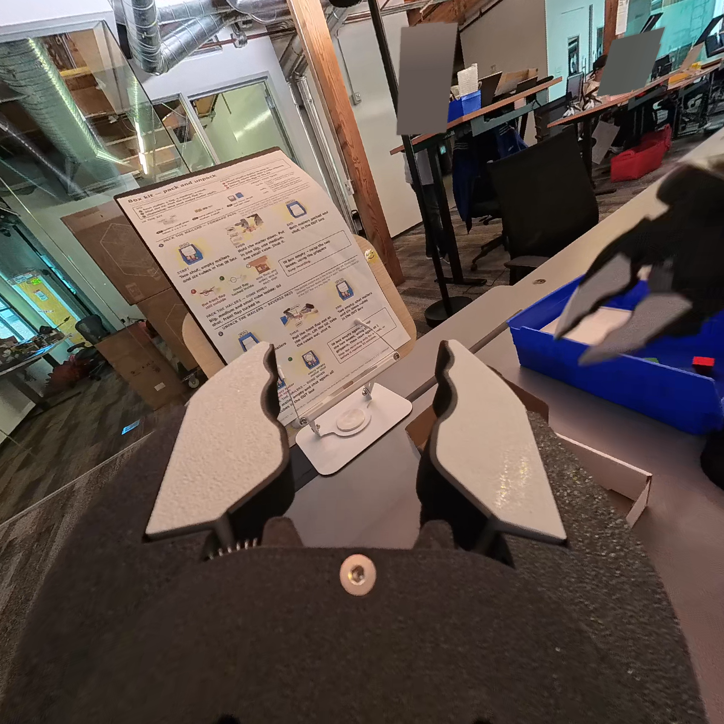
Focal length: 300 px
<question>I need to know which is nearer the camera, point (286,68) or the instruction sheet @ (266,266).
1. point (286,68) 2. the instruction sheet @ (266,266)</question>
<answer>2</answer>
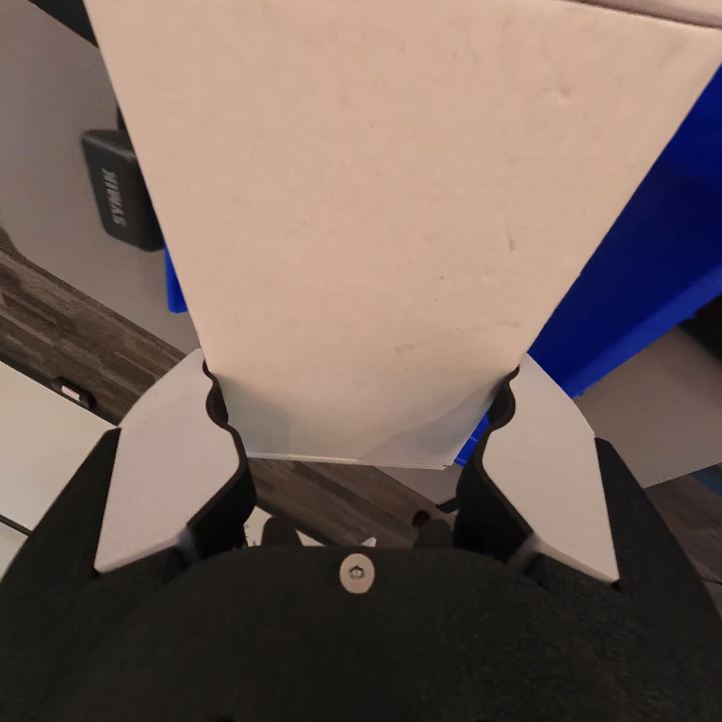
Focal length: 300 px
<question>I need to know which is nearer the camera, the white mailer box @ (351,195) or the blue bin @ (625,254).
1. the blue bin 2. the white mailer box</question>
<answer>2</answer>
